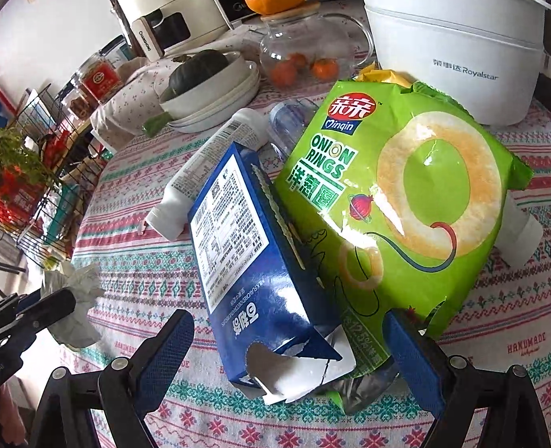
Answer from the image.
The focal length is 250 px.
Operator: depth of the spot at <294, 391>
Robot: 118 mm
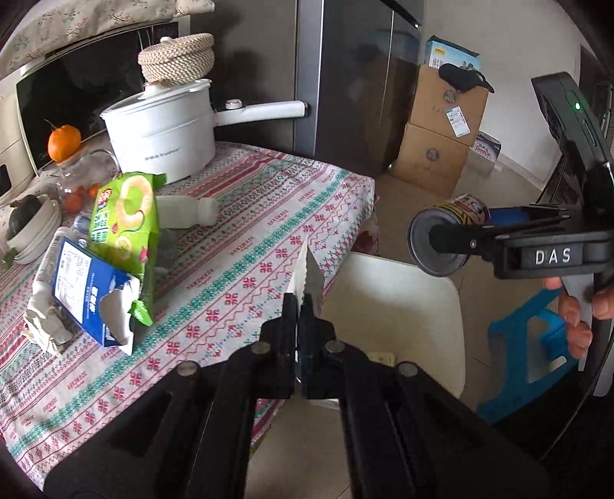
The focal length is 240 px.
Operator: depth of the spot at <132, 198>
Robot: 221 mm
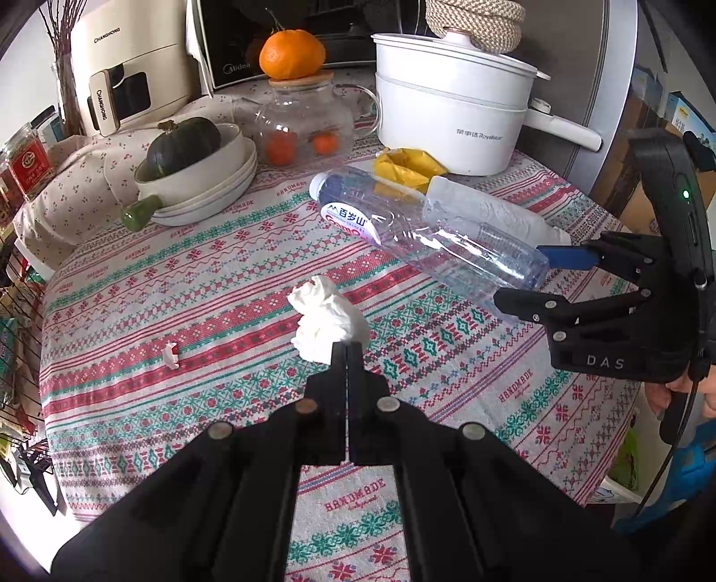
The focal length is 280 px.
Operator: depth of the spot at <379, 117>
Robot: 327 mm
